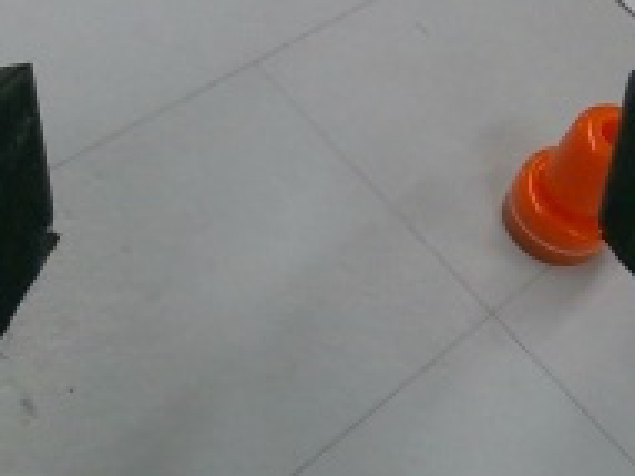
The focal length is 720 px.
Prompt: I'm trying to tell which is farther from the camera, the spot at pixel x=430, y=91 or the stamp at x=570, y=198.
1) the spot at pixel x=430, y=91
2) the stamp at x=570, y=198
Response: 1)

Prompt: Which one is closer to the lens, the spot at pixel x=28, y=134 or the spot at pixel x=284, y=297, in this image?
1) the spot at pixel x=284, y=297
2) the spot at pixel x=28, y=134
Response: 2)

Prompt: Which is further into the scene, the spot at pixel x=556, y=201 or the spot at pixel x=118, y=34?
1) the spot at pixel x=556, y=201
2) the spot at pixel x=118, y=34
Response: 2)

